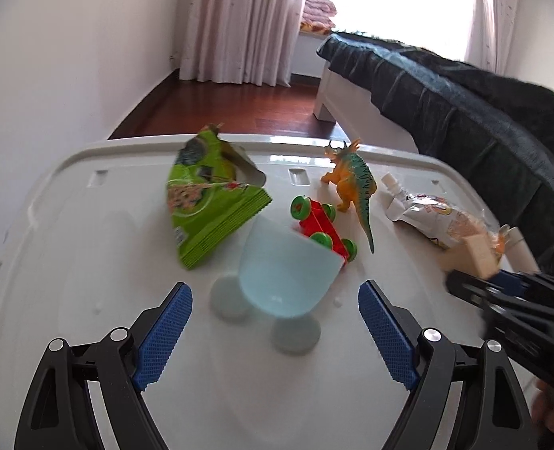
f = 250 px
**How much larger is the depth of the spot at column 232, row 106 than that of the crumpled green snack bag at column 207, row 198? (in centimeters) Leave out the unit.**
110.9

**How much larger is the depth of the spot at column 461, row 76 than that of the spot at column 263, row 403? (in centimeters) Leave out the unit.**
24.8

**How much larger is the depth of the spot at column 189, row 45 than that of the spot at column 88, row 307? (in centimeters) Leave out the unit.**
113.8

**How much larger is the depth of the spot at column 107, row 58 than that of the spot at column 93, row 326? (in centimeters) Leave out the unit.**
45.0

